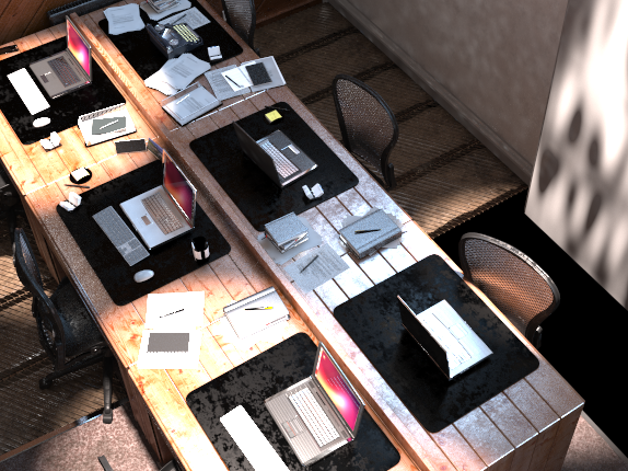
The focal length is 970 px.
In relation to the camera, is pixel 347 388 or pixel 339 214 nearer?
pixel 347 388

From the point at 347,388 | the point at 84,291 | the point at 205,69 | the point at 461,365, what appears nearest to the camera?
the point at 347,388

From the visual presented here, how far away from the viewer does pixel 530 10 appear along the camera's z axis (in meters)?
5.76

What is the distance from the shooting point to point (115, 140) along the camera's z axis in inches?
229

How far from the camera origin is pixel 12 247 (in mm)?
6162

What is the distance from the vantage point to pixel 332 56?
24.4ft

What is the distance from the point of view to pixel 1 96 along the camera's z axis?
6085 mm

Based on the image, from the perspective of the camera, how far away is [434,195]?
649 centimetres

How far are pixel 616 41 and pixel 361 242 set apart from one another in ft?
5.45

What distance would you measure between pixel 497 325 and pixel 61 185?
8.46 ft

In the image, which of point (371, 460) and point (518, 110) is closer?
point (371, 460)

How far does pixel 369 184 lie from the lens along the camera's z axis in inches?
218

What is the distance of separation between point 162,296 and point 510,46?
108 inches

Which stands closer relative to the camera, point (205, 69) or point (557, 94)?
point (557, 94)

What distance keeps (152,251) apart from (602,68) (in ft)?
8.39

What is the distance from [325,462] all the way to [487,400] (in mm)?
830

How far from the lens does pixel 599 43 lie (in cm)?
488

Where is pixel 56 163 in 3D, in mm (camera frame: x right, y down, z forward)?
(-1514, -422, 5705)

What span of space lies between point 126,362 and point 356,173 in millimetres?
1712

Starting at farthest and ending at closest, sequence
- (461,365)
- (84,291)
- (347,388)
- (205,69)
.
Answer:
(205,69) → (84,291) → (461,365) → (347,388)

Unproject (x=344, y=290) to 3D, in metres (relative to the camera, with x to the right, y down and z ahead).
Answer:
(0.16, 0.29, 5.07)

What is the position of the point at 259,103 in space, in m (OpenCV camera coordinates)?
(-0.34, -0.82, 6.01)

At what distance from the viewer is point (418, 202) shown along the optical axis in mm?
6455
